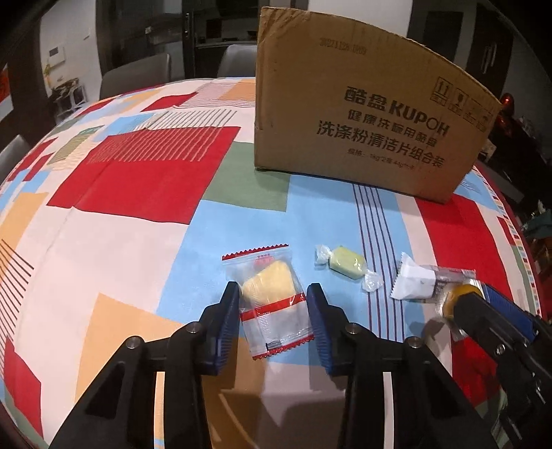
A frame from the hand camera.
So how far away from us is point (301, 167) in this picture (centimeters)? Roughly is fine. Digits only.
19
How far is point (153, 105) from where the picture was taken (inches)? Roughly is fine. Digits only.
14
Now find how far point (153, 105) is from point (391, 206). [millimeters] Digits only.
481
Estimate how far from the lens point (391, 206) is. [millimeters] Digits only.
186
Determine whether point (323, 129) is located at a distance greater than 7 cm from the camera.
yes
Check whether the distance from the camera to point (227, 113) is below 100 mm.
no
